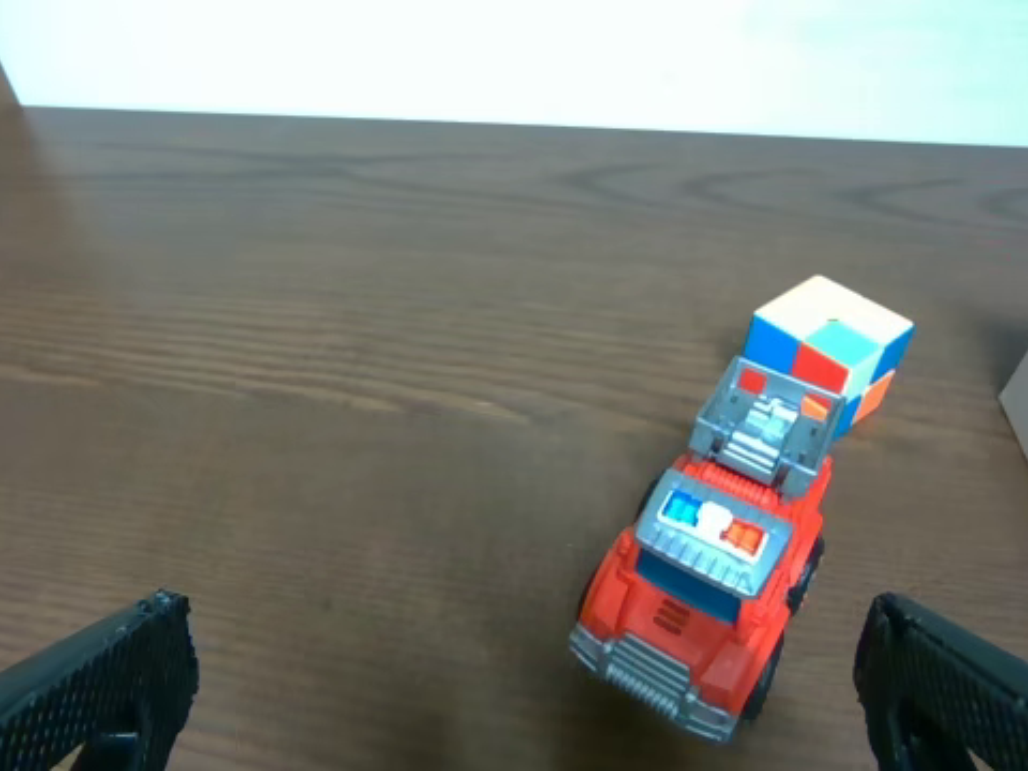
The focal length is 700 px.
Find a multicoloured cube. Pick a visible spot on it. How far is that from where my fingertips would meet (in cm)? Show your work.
Where the fingertips would meet: at (507, 633), depth: about 9.5 cm
Multicoloured cube: at (825, 335), depth: about 29.4 cm
Forward = object depth - fingertip depth = 29.4 - 9.5 = 19.9 cm
Right of the fingertips: about 13.3 cm
Down from the fingertips: about -5.6 cm
Straight-line distance = sqrt(forward^2 + right^2 + down^2) = sqrt(19.9^2 + 13.3^2 + (-5.6)^2) = 24.6 cm
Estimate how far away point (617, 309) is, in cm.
39.3
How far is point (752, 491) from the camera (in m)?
0.20
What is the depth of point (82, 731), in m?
0.07
